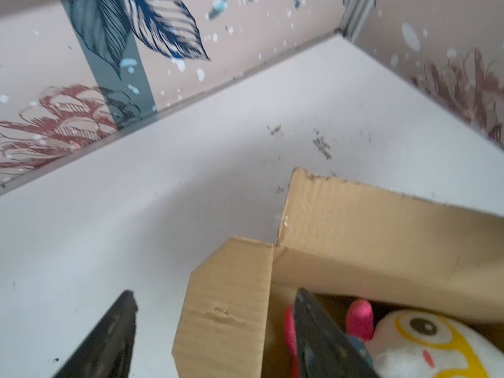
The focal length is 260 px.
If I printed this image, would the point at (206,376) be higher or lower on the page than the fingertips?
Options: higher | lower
lower

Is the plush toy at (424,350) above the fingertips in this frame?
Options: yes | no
no

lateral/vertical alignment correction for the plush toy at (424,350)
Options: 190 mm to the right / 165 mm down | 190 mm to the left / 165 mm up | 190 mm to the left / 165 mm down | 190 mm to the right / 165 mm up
190 mm to the right / 165 mm down

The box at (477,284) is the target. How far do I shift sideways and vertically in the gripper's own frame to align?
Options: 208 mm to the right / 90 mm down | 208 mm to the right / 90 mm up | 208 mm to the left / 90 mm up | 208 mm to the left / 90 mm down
208 mm to the right / 90 mm down

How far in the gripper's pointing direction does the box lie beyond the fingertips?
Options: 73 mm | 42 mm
73 mm

